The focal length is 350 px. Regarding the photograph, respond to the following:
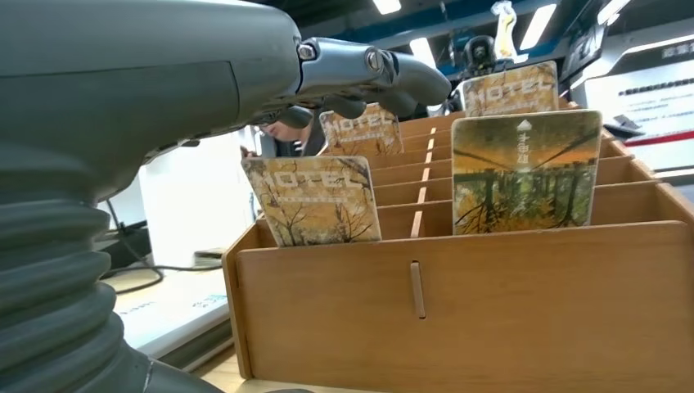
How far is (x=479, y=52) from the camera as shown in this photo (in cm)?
181.6
